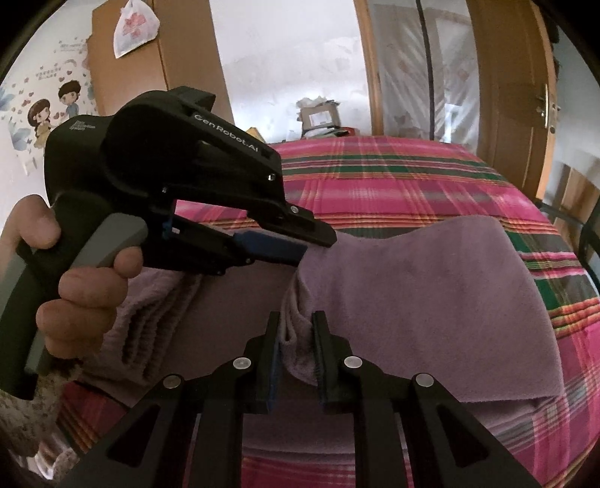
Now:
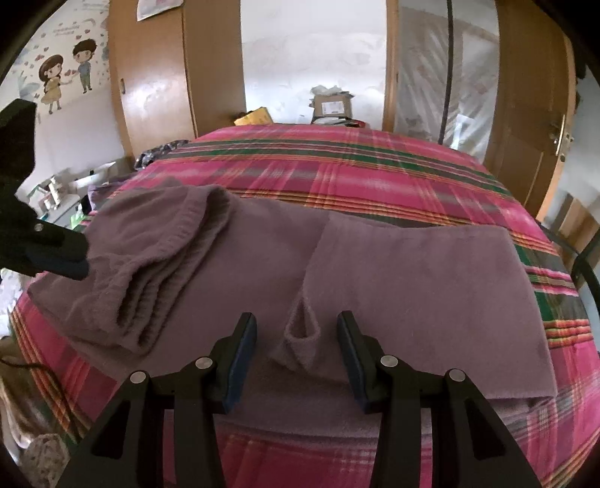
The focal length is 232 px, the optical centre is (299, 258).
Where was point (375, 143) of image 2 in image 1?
[361, 150]
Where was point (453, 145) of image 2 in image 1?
[445, 136]
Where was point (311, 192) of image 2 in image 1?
hidden
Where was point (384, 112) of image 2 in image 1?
[371, 115]
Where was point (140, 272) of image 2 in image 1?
[138, 314]
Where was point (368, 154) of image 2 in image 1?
[353, 163]
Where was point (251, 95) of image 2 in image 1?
[240, 117]
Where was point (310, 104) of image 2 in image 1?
[298, 118]
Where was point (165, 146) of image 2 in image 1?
hidden
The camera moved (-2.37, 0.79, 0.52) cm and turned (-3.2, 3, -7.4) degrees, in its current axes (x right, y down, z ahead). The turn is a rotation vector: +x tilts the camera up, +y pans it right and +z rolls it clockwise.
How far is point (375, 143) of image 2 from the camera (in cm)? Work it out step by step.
Same point in image 1: (361, 150)
Lens distortion: too large to triangulate
Depth ≈ 43.1 cm
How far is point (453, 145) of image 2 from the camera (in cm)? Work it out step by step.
Same point in image 1: (445, 136)
Lens distortion: too large to triangulate
Depth ≈ 131.3 cm
